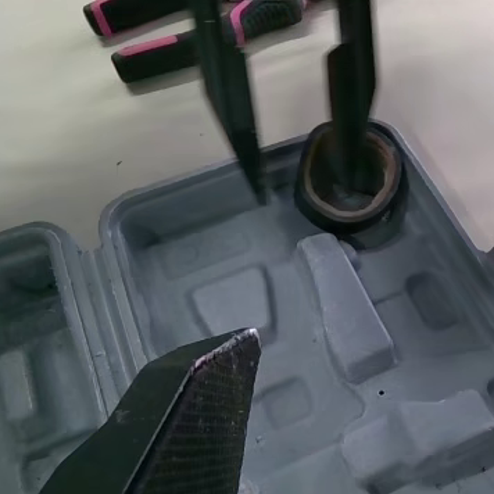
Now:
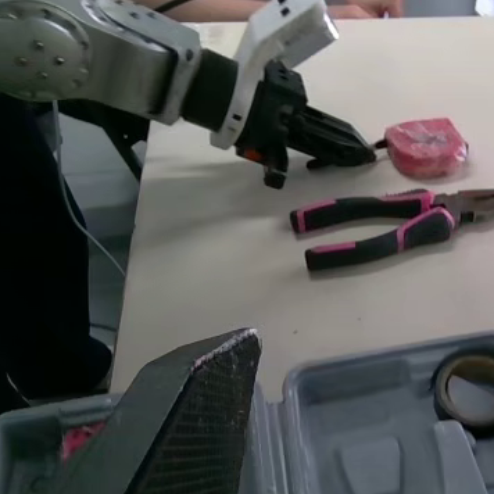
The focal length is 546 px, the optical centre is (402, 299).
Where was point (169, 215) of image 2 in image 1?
out of view
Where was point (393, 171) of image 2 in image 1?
out of view
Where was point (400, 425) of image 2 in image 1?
[263, 250]
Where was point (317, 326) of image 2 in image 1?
[144, 152]
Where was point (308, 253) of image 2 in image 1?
[116, 57]
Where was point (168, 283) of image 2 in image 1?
out of view
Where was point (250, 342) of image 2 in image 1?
on the gripper
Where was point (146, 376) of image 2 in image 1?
on the gripper
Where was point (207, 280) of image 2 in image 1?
out of view
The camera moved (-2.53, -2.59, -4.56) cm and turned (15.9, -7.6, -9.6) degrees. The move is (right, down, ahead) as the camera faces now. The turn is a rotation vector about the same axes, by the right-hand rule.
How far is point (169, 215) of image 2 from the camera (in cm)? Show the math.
Same point in image 1: out of view, so can't triangulate
Estimated depth ≈ 36.9 cm
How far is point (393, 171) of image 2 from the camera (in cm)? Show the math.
Same point in image 1: out of view, so can't triangulate
Estimated depth ≈ 41.6 cm
